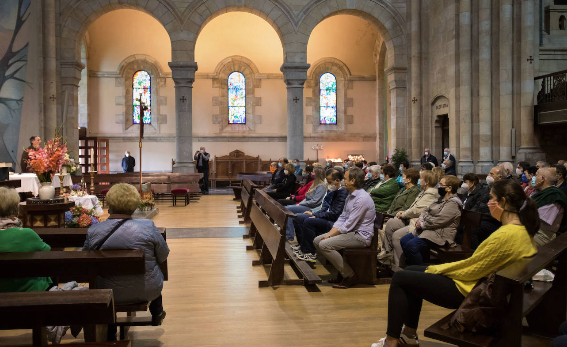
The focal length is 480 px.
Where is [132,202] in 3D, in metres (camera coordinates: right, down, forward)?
(-0.98, 0.19, 3.15)

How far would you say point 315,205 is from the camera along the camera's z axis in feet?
23.3

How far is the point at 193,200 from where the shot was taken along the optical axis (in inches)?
542

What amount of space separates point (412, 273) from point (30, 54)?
1286 centimetres

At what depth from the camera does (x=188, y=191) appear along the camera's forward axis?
12.4 meters

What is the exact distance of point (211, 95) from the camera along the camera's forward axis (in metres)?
20.2

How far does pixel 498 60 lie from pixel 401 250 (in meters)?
8.93

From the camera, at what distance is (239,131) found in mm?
20169

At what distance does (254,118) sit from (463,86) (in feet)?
32.2

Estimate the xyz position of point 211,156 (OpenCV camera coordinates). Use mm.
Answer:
(-2959, -697, 19832)

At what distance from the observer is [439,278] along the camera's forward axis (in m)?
2.92

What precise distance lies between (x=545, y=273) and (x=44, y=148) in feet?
21.5

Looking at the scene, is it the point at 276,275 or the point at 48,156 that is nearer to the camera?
the point at 276,275

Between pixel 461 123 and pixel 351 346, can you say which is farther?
pixel 461 123

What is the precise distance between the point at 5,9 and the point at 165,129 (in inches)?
369

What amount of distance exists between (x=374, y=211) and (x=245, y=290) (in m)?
1.50

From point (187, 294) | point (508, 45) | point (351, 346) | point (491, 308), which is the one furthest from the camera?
point (508, 45)

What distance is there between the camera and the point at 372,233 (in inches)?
189

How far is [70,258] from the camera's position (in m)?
2.85

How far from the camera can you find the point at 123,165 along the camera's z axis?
700 inches

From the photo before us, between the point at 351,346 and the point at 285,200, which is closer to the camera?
the point at 351,346

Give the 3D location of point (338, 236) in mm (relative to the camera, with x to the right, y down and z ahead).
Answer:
(542, 627, 4745)

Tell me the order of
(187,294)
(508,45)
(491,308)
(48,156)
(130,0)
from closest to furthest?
(491,308), (187,294), (48,156), (508,45), (130,0)
